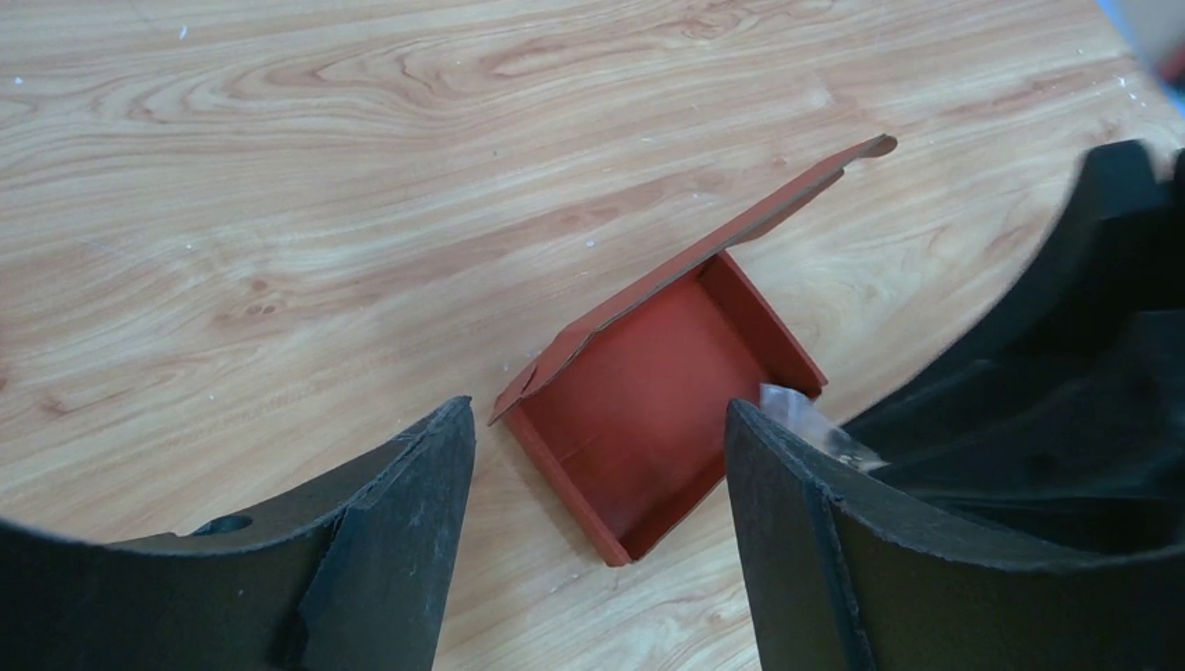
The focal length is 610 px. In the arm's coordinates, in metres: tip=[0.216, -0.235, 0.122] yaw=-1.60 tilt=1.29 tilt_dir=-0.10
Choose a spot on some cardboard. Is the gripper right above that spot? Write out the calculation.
Cardboard: at (611, 406)
Going straight down, the gripper lands at: (525, 483)
Offset right in the picture ≈ 0.036 m
Offset up in the picture ≈ 0.035 m
Picture right, in the arm's axes = (cos(yaw), sin(yaw)) = (cos(-1.60), sin(-1.60)) = (-0.029, -1.000)
Picture up, in the arm's axes = (-sin(yaw), cos(yaw)) = (1.000, -0.029)
Move = offset right × picture right + offset up × picture up = 0.036 × (-0.029, -1.000) + 0.035 × (1.000, -0.029) = (0.034, -0.037) m
New position = tip + move = (0.216, -0.235) + (0.034, -0.037) = (0.250, -0.272) m
Distance to move = √(0.034² + (-0.037)²) = 0.050 m
Lined up (within 0.02 m)? 0.050 ≥ 0.02, so no
